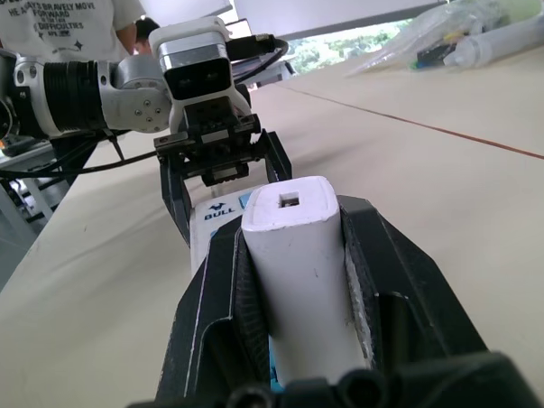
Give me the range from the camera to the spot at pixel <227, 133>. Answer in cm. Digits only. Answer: 24.6
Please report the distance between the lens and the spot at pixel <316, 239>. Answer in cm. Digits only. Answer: 7.5
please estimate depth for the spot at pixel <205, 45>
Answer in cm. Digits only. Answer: 20.3
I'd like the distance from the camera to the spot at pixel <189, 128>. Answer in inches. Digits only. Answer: 9.3
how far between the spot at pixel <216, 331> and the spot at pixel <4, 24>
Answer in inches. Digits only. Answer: 45.7
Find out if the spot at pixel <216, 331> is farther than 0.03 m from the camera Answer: yes
